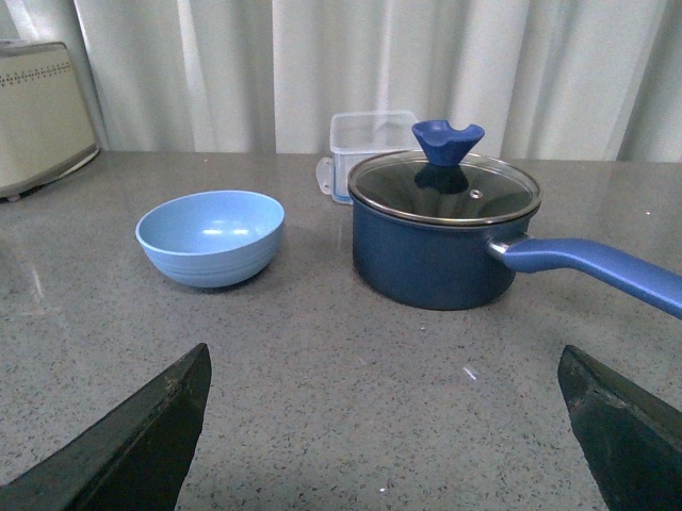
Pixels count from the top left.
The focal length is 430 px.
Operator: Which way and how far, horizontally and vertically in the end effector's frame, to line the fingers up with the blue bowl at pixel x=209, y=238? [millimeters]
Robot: 149 millimeters left; 135 millimeters down.
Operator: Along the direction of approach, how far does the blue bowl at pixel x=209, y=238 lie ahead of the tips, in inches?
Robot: 12.7 inches.
